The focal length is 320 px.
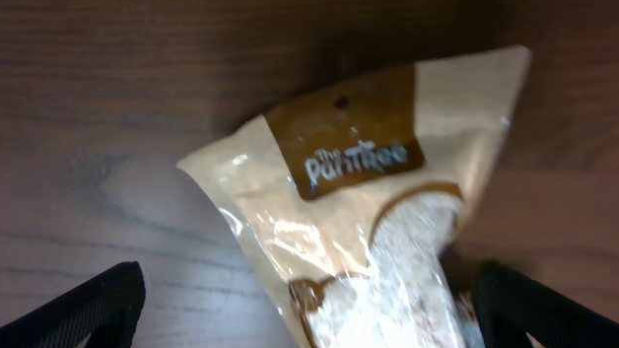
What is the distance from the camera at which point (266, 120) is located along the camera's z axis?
0.140m

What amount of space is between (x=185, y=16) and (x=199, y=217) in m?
0.107

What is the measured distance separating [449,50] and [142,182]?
18.2 centimetres

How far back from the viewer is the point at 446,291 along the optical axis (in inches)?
6.22

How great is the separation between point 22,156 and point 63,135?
0.026 meters

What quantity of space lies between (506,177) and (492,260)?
0.172 feet

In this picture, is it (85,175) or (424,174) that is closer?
(424,174)

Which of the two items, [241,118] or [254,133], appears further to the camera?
[241,118]

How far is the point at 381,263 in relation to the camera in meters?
0.169

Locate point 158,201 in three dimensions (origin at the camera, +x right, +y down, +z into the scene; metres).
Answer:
(-0.086, 0.016, 0.180)

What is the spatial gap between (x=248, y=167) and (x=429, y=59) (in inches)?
4.35

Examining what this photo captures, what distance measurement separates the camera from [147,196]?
0.179m

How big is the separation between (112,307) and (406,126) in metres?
0.138

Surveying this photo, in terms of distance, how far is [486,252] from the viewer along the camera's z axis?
19.6cm

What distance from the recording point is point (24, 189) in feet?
0.576

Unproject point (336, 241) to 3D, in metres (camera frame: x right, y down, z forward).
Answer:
(0.015, 0.036, 0.172)

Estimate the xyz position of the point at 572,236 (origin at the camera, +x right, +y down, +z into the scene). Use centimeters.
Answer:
(16.1, 3.8, 19.5)

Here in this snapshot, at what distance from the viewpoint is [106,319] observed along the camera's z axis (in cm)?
7.9

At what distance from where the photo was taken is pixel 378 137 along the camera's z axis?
0.162 meters

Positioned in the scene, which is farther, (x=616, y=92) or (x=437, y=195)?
(x=616, y=92)

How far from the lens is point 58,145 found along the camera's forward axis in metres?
0.171
